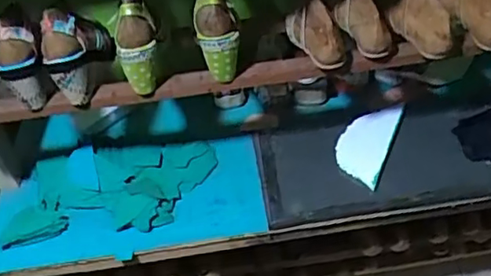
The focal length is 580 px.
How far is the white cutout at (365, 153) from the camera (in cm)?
114.2
